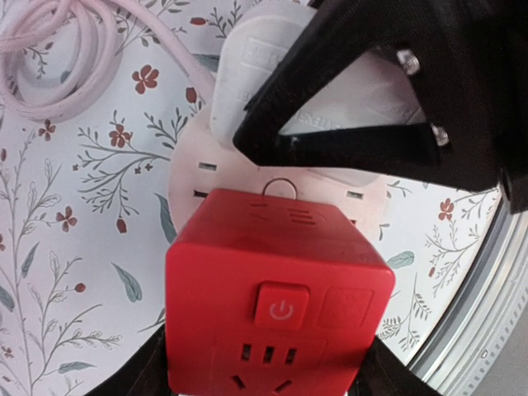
Is the white plug at (256, 62) more than 4 centimeters off-axis relative to the gripper?
A: No B: Yes

B

Toward the red cube adapter at (276, 297), does the white plug at (256, 62) need to move up or down in the image?
A: up B: down

B

Would 3.5 centimeters of travel straight ahead put the fingertips short of the white plug at (256, 62)?
A: No B: Yes

A

